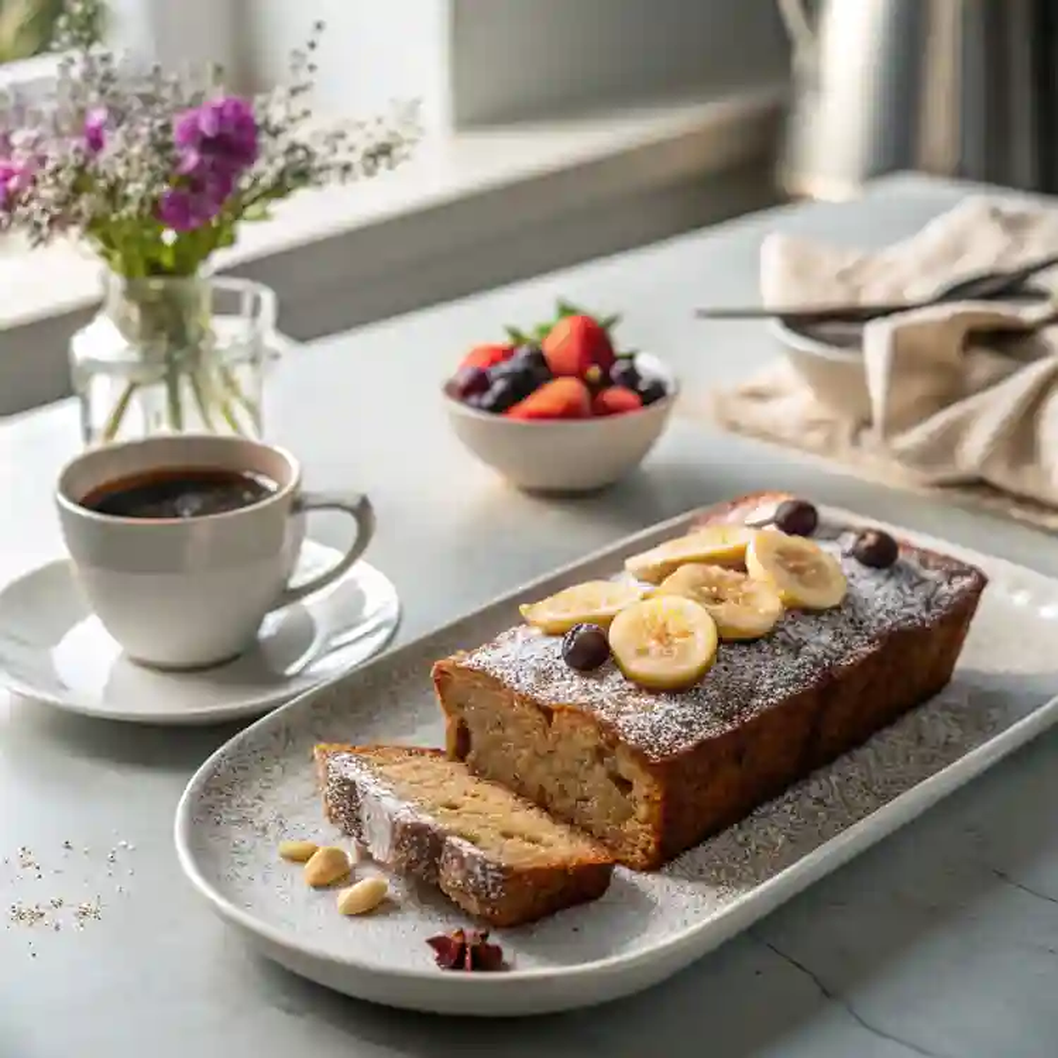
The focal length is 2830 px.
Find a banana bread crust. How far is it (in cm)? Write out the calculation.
Pixel: (721, 713)
Opposite edges: (471, 768), (967, 628)
Size in pixels = sqrt((967 - 471)**2 + (768 - 628)**2) = 515 px
Actual size ~ 18.3 cm
Depth = focal length * actual size / size in pixels = 2830 * 18.3 / 515 = 100.6 cm
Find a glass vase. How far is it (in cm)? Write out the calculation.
Pixel: (174, 359)
Opposite edges: (74, 388), (274, 327)
Size in pixels = sqrt((274 - 74)**2 + (388 - 327)**2) = 209 px
Actual size ~ 9.2 cm
Depth = focal length * actual size / size in pixels = 2830 * 9.2 / 209 = 124.6 cm
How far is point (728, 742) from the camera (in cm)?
98.0
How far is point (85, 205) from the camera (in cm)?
118.3
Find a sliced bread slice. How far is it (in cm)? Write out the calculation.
Pixel: (460, 832)
Opposite edges: (316, 765), (601, 895)
Size in pixels = sqrt((601 - 316)**2 + (895 - 765)**2) = 313 px
Actual size ~ 10.6 cm
Depth = focal length * actual size / size in pixels = 2830 * 10.6 / 313 = 95.8 cm
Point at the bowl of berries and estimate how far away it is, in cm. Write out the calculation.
Pixel: (560, 404)
Opposite edges: (447, 406), (673, 401)
Size in pixels = sqrt((673 - 447)**2 + (406 - 401)**2) = 226 px
Actual size ~ 9.9 cm
Depth = focal length * actual size / size in pixels = 2830 * 9.9 / 226 = 124.0 cm
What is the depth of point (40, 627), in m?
1.11
